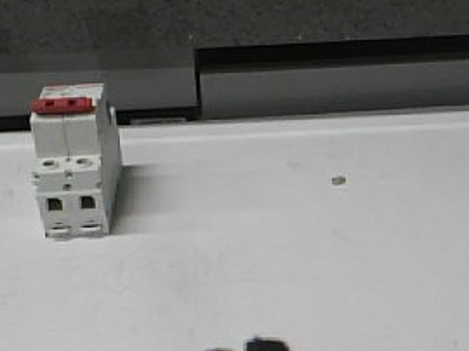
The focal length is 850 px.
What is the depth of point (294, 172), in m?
0.514
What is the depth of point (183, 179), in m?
0.515
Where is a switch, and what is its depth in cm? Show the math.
Pixel: (75, 162)
Edges: (73, 84), (78, 237)
Size in pixels = sqrt((78 - 73)**2 + (237 - 84)**2) = 153 px
Real size ~ 8.4 cm
Distance from the camera = focal length * real size / size in pixels = 850 * 8.4 / 153 = 46.7 cm
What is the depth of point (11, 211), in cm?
49.6
